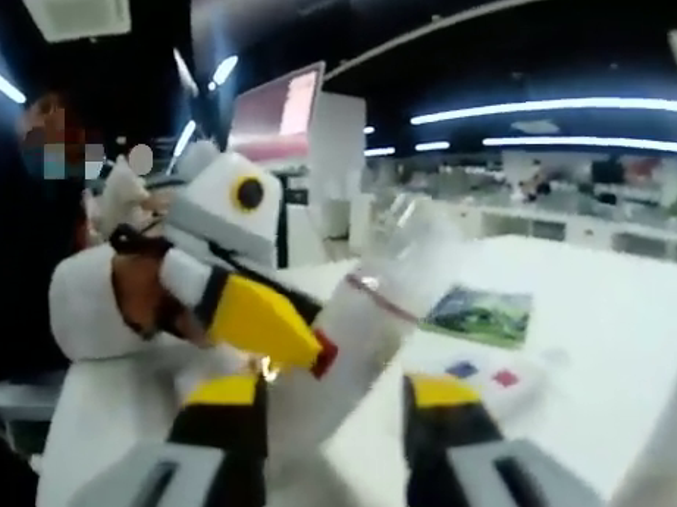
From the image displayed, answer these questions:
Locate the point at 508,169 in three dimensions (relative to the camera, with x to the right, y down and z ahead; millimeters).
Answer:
(2896, -1397, 4519)

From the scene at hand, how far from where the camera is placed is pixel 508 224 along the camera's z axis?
2.62 meters

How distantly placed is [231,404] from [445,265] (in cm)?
9.0

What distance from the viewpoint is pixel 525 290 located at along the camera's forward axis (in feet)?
1.31

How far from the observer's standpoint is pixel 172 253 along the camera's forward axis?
14.5 cm

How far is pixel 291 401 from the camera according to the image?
0.383 ft

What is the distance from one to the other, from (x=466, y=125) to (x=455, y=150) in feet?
1.60

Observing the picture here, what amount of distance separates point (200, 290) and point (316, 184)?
458.5 cm

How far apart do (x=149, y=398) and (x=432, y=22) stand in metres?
3.44

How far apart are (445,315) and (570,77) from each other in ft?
14.34

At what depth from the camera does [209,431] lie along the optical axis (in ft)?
0.23

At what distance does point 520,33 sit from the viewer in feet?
7.34

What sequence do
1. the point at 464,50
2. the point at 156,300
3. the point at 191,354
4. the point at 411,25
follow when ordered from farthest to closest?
the point at 464,50, the point at 411,25, the point at 191,354, the point at 156,300

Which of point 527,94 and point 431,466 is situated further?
point 527,94

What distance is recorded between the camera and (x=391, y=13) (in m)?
2.39

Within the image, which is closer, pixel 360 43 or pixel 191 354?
pixel 191 354

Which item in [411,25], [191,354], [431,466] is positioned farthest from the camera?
[411,25]

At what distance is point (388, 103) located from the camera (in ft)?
15.86

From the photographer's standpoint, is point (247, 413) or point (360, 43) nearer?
point (247, 413)

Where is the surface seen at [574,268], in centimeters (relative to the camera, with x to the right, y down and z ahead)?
(49.2, 3.6, 50.3)

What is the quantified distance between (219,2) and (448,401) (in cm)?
99.9

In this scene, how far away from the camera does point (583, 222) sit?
1.71 metres

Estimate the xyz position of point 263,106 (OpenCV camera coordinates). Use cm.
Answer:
(-19.3, -37.7, 71.2)
